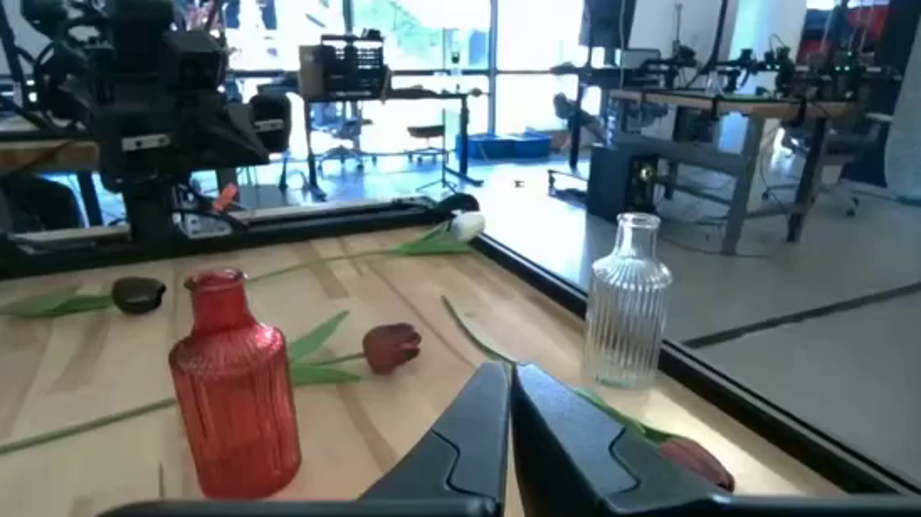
> After a horizontal flip of the picture, which one should I tell a viewer is the rightmost, the red tulip at <390, 341> or the red vase at <229, 360>?
the red vase
> Applying a synthetic depth-of-field filter focused right near the lens, which would lose more detail, the red vase at <229, 360> or the leaf at <315, 338>?
the leaf
> Suppose a robot labels objects in order along a horizontal pass, and the red tulip at <390, 341> gets an earlier label than the red vase at <229, 360>. Did it start at the left or right?
right
> In a camera coordinate system whose z axis points into the scene, would the red vase at <229, 360> sit at a lower z than the leaf at <315, 338>?
yes
> Splitting the image down the middle and listing items per half, on which half's list, left or right, does the leaf at <315, 338> not appear?
right
